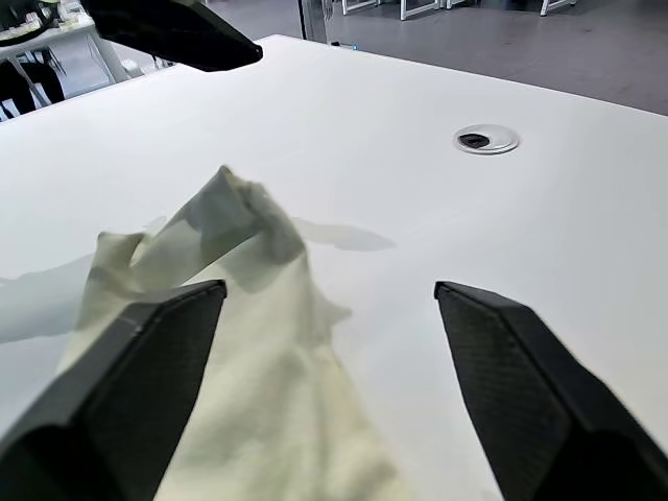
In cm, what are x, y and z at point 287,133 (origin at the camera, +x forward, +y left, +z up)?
(39.0, 5.7, 16.7)

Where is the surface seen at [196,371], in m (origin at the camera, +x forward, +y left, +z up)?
(0.084, 0.036, -0.027)

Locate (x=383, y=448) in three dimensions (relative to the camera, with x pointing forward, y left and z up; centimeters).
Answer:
(13.9, -2.2, -7.9)

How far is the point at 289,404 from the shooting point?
0.157 metres

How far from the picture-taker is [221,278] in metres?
0.221

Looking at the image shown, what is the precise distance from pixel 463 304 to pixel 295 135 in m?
0.353

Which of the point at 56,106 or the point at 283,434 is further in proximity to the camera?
the point at 56,106

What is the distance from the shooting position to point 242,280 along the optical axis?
21.8 centimetres

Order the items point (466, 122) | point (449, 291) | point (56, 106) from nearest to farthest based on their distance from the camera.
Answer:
point (449, 291) < point (466, 122) < point (56, 106)

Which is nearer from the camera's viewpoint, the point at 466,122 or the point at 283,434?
the point at 283,434

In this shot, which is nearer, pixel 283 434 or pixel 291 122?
pixel 283 434

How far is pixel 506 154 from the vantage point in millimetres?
287

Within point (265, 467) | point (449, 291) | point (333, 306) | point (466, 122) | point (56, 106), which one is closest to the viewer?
point (449, 291)

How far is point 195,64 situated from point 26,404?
8.32 inches

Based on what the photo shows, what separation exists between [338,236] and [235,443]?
0.152 meters

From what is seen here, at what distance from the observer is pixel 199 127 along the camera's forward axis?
436mm

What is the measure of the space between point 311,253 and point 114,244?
152 millimetres

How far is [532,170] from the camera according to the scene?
0.265 m

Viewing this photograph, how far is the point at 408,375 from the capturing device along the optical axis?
16.1cm

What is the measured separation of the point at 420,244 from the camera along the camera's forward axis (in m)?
0.226

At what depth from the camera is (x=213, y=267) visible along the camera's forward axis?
22.8cm

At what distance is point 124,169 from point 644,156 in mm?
517

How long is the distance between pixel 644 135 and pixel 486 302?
0.332 meters
